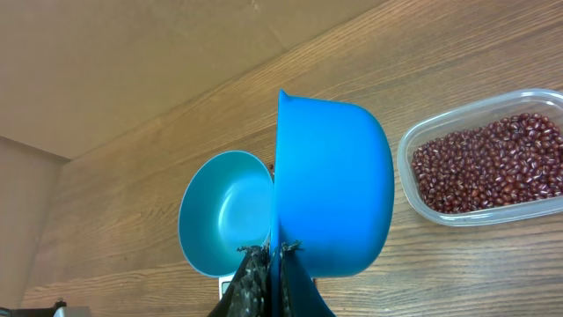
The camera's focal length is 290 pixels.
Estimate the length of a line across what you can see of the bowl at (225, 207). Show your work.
Real size: about 16.6 cm
Edge pixels: (219, 276), (230, 152)
Size in the image = sqrt((230 - 219)^2 + (276 - 152)^2) = 124 px
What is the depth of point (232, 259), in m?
0.402
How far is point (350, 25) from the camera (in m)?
0.507
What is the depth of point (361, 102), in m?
0.443
